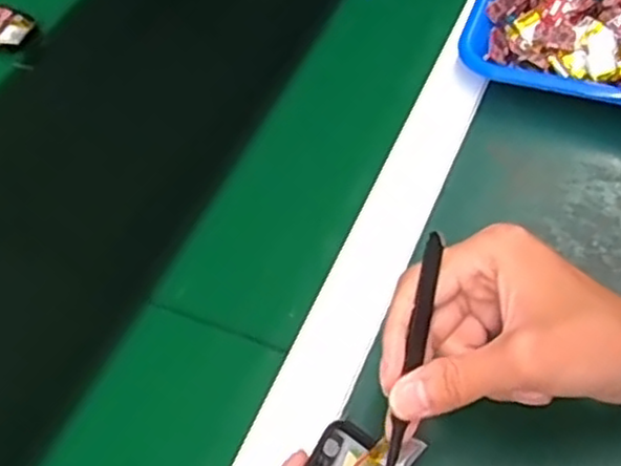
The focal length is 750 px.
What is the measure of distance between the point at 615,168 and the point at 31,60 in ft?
1.460

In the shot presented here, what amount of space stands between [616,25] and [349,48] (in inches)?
7.51

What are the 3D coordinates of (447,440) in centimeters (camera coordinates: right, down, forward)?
(7.2, 10.8, 39.3)

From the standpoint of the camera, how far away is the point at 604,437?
14.53 inches

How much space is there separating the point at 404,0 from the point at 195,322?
287 mm

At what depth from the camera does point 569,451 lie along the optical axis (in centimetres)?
37.1

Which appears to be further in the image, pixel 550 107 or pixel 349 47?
pixel 349 47

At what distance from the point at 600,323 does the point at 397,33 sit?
32.0 centimetres

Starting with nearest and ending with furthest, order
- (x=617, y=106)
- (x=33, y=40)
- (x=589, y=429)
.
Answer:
(x=589, y=429) < (x=617, y=106) < (x=33, y=40)

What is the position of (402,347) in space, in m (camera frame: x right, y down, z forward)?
(0.041, 0.051, 0.337)

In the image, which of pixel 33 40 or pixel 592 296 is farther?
pixel 33 40

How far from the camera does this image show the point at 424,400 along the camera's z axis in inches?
12.85

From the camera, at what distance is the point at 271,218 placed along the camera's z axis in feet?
1.604

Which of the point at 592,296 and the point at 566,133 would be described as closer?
the point at 592,296

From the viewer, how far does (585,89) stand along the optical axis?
0.458 meters

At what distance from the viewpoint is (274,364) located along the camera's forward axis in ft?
1.421

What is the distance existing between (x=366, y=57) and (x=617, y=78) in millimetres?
185

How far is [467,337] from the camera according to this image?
14.07 inches

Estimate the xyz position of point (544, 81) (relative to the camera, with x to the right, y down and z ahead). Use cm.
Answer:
(15.2, -9.9, 47.0)

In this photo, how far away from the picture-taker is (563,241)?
435 mm

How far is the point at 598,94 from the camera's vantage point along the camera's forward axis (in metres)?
0.455

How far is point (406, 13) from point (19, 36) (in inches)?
11.44

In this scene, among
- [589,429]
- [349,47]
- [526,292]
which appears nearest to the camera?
[526,292]
